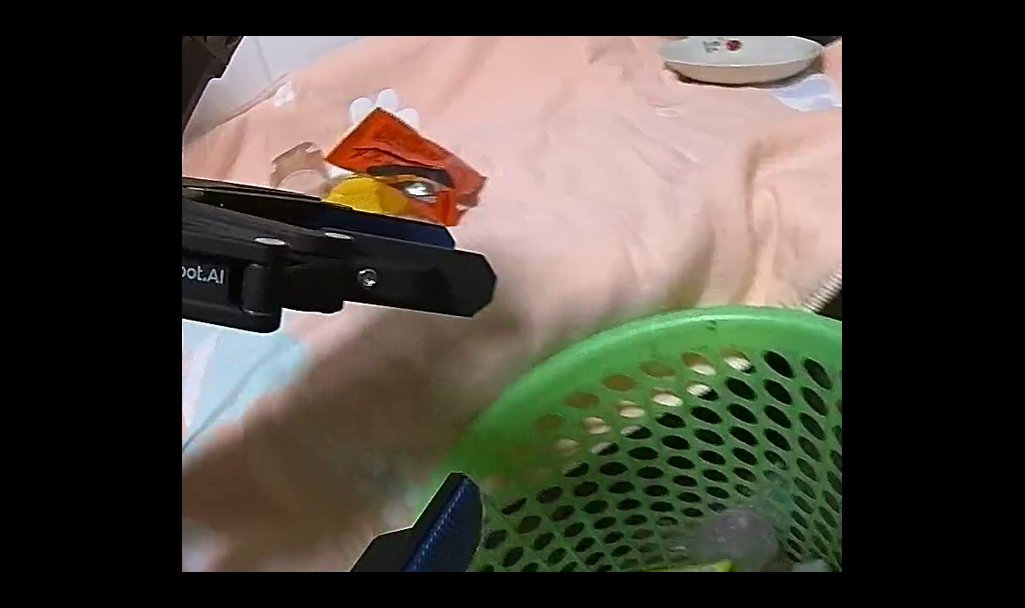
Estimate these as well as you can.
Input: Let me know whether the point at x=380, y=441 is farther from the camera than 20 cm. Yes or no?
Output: yes
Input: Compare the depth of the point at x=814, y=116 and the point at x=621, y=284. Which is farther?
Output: the point at x=814, y=116
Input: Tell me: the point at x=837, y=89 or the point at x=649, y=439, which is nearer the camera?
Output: the point at x=649, y=439
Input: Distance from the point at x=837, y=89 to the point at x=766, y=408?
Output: 34.5 cm
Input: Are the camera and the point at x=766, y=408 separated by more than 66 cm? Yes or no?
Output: no
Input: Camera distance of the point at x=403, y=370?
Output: 28.9 cm
